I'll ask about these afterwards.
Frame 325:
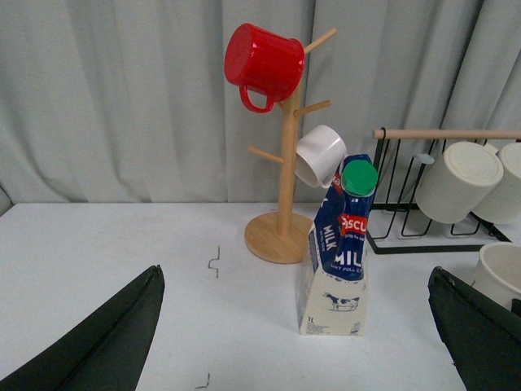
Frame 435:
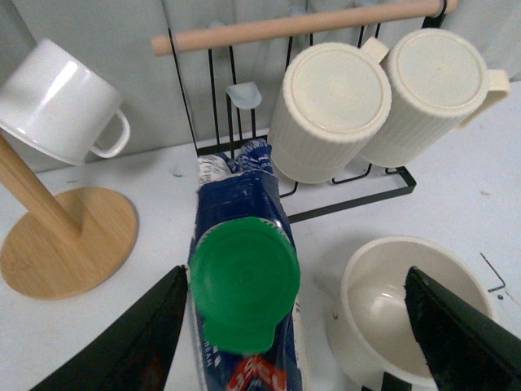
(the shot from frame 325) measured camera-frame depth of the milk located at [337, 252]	0.30 metres.
